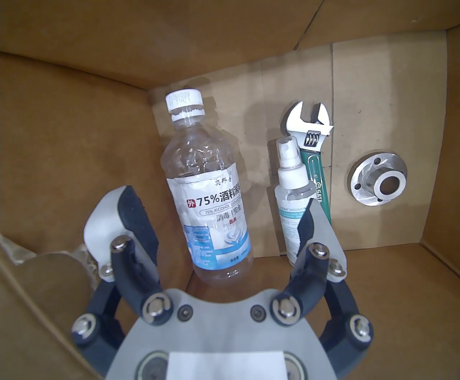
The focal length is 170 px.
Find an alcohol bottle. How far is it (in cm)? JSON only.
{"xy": [201, 168], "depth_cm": 13.6}
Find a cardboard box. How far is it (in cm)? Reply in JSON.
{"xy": [71, 125], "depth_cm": 10.4}
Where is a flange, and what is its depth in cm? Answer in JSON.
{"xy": [377, 178], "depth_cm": 16.2}
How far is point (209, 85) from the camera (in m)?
0.169
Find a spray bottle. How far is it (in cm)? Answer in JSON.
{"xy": [293, 191], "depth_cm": 16.8}
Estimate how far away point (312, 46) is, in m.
0.143
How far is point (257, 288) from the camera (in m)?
0.194
